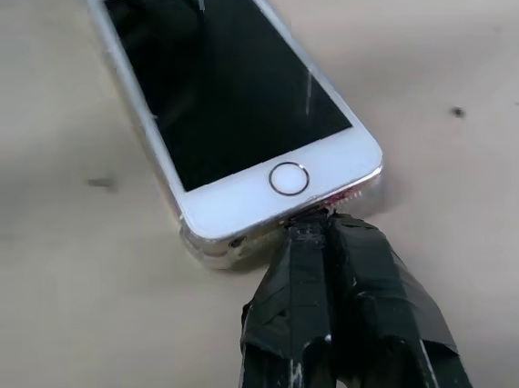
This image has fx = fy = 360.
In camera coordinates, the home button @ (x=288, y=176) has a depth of 9.6cm.
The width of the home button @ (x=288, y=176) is 1.0cm.
